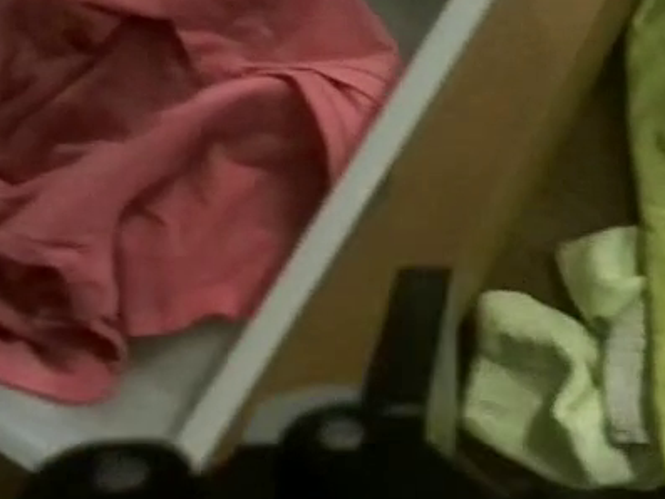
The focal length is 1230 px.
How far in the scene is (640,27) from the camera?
2.766 ft

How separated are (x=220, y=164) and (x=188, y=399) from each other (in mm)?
119

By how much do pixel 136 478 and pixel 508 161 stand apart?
509 mm

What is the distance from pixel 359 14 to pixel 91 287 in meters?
0.181

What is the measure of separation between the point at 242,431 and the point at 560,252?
33.8 cm

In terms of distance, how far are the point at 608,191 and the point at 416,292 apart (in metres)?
0.735

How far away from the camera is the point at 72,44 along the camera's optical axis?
0.628 metres

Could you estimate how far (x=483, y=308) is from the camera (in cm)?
83.9

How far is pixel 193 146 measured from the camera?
582mm

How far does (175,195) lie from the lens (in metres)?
0.594

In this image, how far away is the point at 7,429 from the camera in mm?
546

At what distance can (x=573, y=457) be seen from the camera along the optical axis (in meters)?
0.812

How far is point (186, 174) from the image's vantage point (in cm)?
59.4

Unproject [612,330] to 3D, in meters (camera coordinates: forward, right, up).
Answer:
(0.817, 0.188, -0.056)

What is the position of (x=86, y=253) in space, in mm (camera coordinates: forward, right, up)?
(559, -103, -1)

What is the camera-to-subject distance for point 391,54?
603 mm

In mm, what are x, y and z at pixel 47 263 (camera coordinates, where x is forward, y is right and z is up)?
(557, -118, -5)

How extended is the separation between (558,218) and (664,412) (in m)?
0.161
